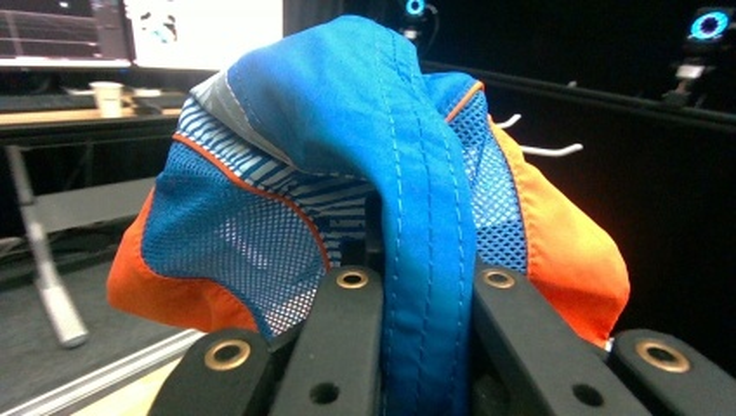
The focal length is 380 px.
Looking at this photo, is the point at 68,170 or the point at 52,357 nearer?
the point at 52,357

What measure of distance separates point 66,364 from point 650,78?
6.314 ft

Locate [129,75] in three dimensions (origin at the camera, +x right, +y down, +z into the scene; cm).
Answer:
(-89.9, -50.1, 140.7)

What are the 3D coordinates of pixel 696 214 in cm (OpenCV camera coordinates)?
(85.8, 1.5, 97.6)

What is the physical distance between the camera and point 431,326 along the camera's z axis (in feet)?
0.24

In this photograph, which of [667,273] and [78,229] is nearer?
[667,273]

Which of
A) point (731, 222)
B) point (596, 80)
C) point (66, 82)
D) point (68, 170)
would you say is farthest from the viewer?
point (68, 170)

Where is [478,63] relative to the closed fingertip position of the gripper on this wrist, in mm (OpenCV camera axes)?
(377, -518, 1206)

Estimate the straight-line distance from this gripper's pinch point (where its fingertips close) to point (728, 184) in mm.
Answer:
1197

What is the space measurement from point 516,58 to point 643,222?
0.63 meters

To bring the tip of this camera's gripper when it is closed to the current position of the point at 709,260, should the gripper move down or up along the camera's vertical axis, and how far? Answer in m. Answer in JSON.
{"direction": "down", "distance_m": 0.131}

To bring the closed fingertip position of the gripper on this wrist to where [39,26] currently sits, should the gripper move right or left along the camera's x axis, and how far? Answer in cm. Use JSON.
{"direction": "left", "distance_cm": 106.2}

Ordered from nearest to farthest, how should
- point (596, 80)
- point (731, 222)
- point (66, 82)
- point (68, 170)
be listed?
point (731, 222) < point (596, 80) < point (66, 82) < point (68, 170)

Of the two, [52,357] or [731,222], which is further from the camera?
[52,357]

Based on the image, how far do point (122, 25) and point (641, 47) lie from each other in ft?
5.35

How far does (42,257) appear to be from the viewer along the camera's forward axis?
54.30 inches

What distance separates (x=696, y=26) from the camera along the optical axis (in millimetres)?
911

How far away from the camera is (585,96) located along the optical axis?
108.1cm

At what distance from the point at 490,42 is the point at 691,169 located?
2.289ft

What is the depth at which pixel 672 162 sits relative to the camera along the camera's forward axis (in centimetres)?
98.3

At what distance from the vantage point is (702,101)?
0.94m

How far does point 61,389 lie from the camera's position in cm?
111.7

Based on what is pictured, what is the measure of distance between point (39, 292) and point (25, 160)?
0.53 metres

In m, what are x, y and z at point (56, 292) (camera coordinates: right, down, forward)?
(-1.161, 0.312, 1.391)

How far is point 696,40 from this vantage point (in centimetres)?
91.8

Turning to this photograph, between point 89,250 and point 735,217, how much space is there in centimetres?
233.0

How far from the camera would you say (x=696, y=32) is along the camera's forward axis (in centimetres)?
91.3
